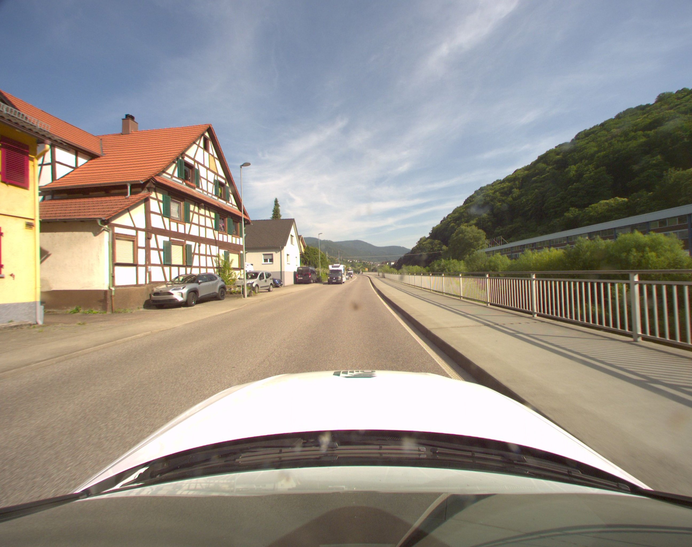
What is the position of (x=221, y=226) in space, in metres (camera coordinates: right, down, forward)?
(-9.17, -3.15, 18.32)

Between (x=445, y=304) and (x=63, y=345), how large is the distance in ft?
36.3

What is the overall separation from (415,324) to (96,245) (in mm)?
12994

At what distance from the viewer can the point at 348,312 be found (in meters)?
10.2

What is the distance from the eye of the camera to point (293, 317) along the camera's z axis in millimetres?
8969

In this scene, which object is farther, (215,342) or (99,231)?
(99,231)

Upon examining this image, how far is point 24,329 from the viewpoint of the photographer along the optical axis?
23.6 ft

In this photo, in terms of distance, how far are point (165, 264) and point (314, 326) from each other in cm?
1061

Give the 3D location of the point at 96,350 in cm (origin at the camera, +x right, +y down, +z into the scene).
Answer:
(-523, 159, 532)

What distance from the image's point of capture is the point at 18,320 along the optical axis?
24.0 ft

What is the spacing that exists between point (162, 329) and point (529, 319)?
986 cm

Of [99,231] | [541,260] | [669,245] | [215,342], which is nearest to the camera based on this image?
[215,342]

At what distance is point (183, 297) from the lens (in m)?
11.6

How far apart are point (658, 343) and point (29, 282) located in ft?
48.7

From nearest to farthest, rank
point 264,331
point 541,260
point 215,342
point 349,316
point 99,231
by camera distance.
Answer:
point 215,342, point 264,331, point 349,316, point 99,231, point 541,260

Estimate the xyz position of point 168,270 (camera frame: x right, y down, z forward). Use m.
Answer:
(-9.67, -0.10, 13.69)

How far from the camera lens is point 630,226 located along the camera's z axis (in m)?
52.0

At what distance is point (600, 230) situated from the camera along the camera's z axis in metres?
58.4

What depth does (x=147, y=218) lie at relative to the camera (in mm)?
12611

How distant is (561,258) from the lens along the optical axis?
40.2m

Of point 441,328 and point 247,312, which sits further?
point 247,312

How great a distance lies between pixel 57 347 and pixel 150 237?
8767 mm

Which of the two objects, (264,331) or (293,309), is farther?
(293,309)
